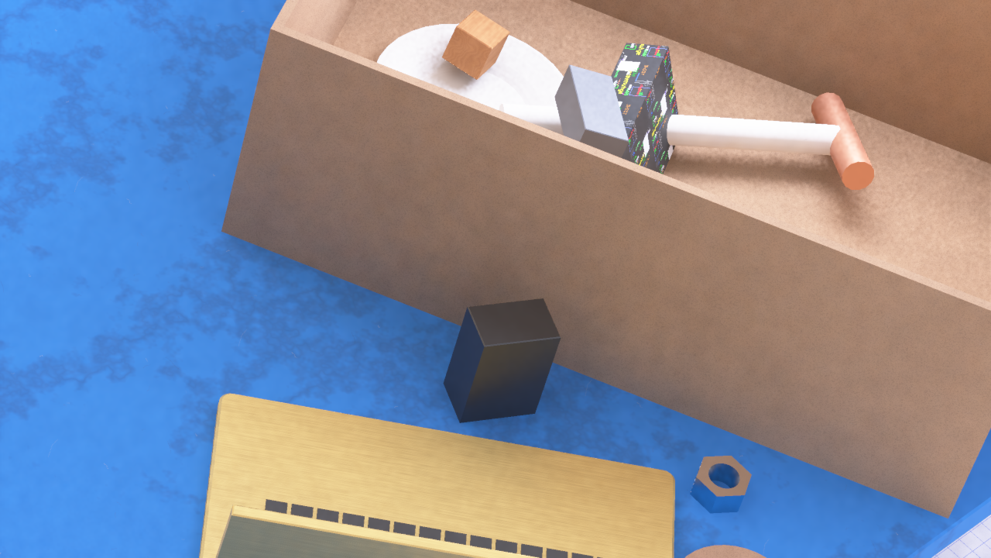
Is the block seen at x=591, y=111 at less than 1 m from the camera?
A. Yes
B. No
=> B
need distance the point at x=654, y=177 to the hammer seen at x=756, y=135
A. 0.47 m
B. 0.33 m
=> B
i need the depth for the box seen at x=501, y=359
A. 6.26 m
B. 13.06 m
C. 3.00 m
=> C
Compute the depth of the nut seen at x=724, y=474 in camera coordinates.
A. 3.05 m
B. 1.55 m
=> A
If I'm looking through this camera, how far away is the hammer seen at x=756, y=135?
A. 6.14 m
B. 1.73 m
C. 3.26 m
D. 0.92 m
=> C
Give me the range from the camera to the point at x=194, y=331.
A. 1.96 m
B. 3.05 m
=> B
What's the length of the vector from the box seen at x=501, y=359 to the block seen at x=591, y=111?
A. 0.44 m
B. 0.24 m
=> B
